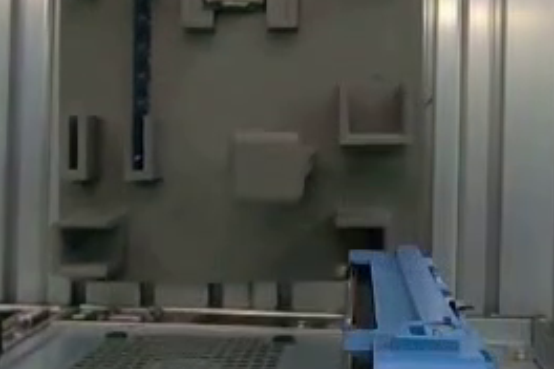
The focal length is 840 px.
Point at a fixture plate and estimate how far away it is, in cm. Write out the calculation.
Position in the image: (240, 63)
Endpoints: (55, 95), (431, 95)
Size in pixels = 431 - 55 = 376 px
Real size ≈ 21.5 cm
Distance = focal length × real size / size in pixels = 840 × 21.5 / 376 = 48.0 cm
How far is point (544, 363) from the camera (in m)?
0.380
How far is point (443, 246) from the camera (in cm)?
48.2
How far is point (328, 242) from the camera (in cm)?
47.3
